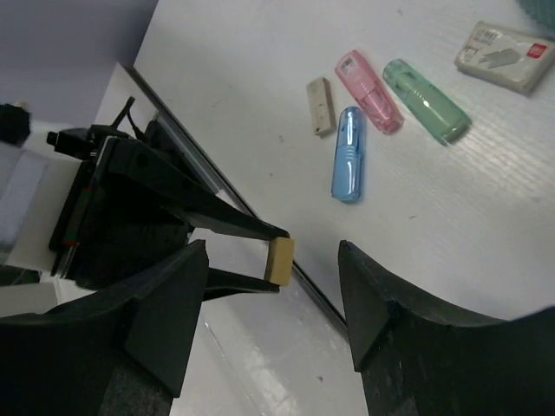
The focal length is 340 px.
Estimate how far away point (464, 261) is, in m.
0.246
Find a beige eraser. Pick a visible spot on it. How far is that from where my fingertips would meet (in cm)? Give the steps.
Where the fingertips would meet: pixel (271, 249), depth ~ 14.9 cm
Beige eraser: pixel (282, 247), depth ~ 22.6 cm
Ahead = object depth - fingertip depth = 22.6 - 14.9 = 7.7 cm
Right of the fingertips ~ 0.4 cm
Down from the fingertips ~ 0.9 cm
Straight-line distance = sqrt(ahead**2 + right**2 + down**2) = sqrt(7.7**2 + 0.4**2 + 0.9**2) = 7.8 cm
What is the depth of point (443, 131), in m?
0.251
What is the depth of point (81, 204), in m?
0.169
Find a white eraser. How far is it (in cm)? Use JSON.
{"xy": [509, 58], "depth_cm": 22.3}
